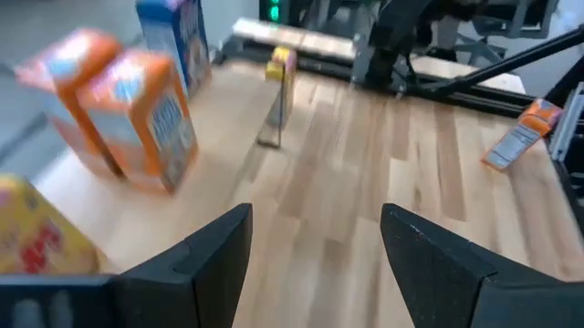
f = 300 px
Judging by the wrist camera, the tool tip reaches alignment with the orange box seen at (132, 100) by moving up.
Horizontally, the orange box seen at (132, 100) is offset from the gripper to the left.
From the fingertips, the distance to the yellow box seen at (46, 249) comes to 0.193 m.
The estimated depth of the orange box seen at (132, 100) from the camera is 0.215 m.
